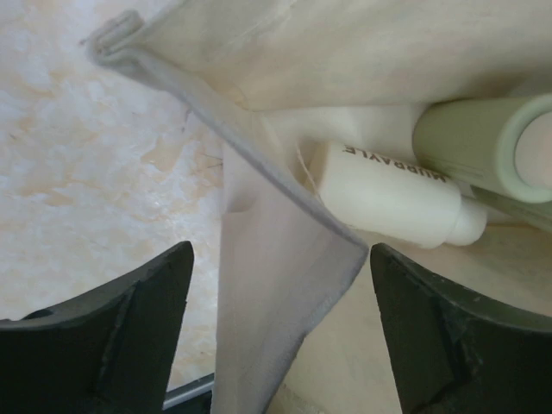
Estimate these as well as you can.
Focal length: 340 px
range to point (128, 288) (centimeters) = 9
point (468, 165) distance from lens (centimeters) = 25
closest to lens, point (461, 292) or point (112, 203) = point (461, 292)
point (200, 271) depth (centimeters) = 35
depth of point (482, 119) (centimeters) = 23
